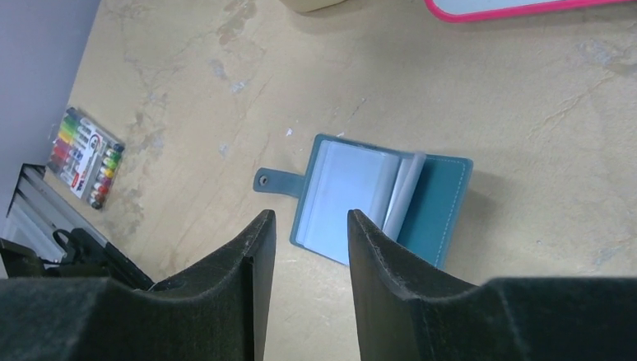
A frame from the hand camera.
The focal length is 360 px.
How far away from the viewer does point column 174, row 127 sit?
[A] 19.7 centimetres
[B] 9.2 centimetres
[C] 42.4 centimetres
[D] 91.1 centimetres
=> C
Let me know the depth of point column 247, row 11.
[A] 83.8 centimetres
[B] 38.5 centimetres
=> B
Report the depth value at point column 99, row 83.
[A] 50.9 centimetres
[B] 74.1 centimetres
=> A
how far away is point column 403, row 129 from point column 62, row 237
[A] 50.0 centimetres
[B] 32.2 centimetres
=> A
